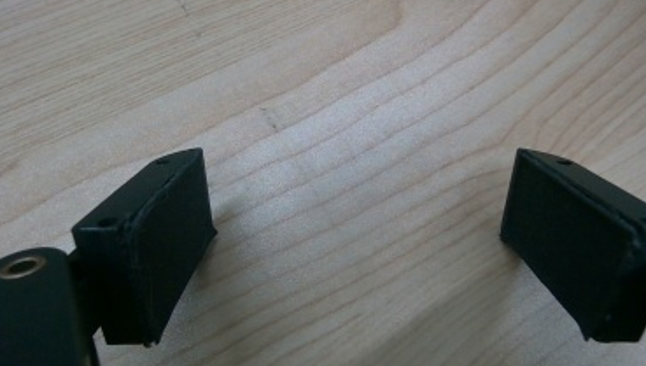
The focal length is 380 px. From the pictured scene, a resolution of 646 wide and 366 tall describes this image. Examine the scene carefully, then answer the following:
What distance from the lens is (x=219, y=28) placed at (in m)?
0.139

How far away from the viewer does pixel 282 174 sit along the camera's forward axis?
0.115m

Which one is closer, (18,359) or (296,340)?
(18,359)

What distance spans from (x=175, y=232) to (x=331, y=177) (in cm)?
5.0

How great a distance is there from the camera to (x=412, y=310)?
98 millimetres

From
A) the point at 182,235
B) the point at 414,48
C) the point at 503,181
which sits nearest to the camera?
the point at 182,235

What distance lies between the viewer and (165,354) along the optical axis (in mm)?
95

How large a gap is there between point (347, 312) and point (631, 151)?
10.3 cm

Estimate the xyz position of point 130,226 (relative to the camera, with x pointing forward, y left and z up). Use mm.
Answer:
(64, 32, -7)

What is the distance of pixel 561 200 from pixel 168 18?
0.140m

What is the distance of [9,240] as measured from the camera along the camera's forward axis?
0.353ft

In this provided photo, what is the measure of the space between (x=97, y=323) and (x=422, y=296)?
0.241ft

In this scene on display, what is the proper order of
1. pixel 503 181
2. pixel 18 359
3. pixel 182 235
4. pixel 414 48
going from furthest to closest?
pixel 414 48, pixel 503 181, pixel 182 235, pixel 18 359

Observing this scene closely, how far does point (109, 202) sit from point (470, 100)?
10.8 centimetres

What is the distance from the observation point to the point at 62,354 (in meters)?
0.048

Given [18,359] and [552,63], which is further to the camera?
[552,63]

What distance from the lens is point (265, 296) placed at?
100 mm

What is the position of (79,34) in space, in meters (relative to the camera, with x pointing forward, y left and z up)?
(0.138, 0.087, 0.053)

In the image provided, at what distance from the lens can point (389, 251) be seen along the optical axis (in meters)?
0.105

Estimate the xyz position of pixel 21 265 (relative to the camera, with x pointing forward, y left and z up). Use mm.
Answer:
(65, 50, -14)

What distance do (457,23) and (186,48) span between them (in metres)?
0.099

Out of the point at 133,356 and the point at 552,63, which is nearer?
the point at 133,356

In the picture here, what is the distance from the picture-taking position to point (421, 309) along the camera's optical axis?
0.322 feet
